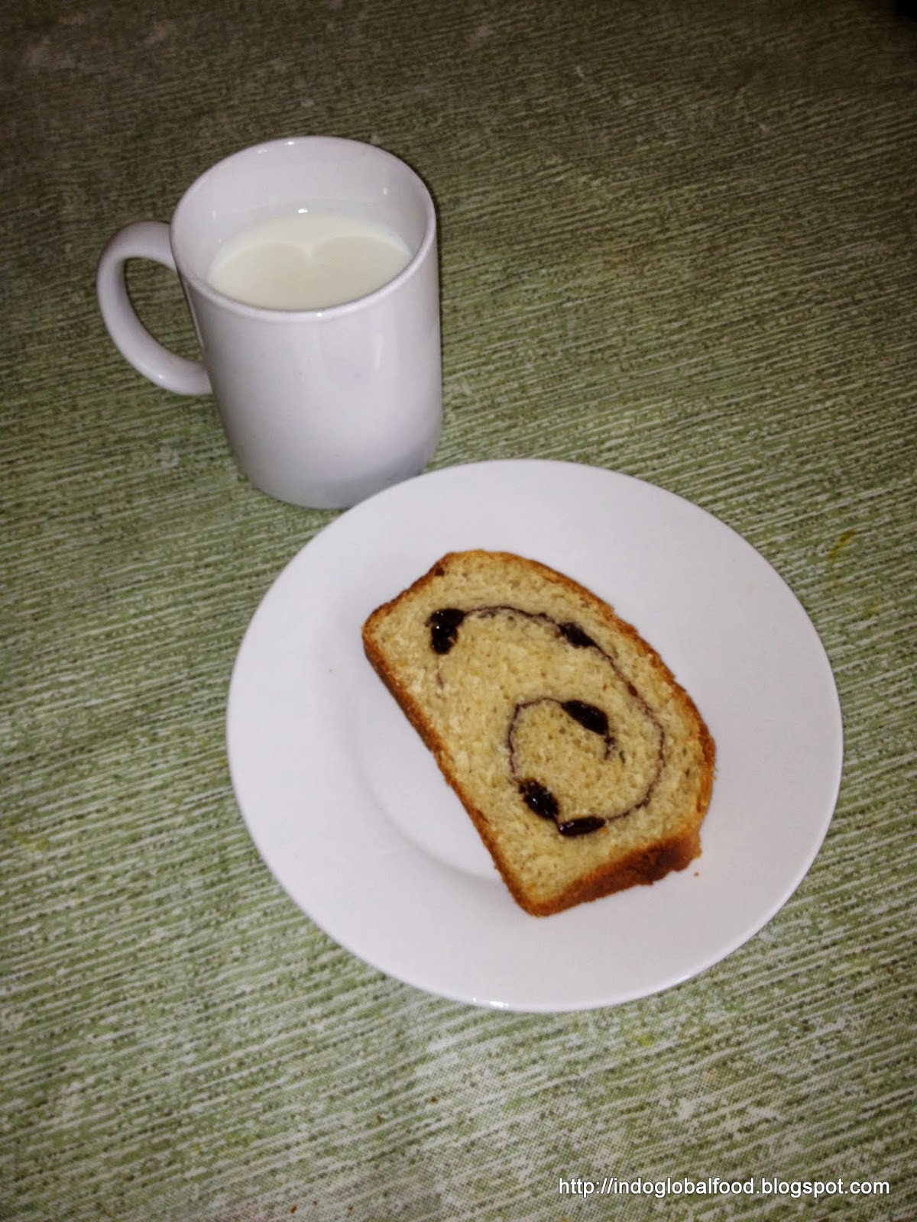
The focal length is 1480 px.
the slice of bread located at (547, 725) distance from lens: 18.0 inches.
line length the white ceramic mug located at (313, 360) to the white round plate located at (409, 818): 5.5 inches.
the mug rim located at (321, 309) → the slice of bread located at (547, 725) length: 5.6 inches.
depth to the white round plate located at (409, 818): 17.4 inches.
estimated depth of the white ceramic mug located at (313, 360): 17.5 inches.
